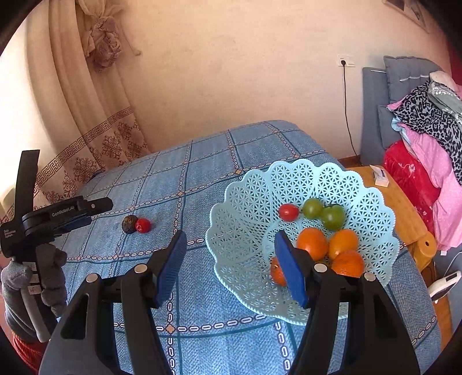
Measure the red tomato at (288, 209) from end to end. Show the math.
True span ≈ 2.4 cm
Edges: (288, 203), (288, 221)
Span in pixels = 221 - 203 = 18 px
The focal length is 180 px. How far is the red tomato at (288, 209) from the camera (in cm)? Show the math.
Depth = focal length * true span / span in pixels = 180 * 2.4 / 18 = 24.0 cm
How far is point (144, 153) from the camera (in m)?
1.162
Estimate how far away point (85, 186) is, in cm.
54.2
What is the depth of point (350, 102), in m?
1.012
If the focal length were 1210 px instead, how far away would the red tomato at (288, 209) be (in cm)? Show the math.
Depth = focal length * true span / span in pixels = 1210 * 2.4 / 18 = 161.3 cm
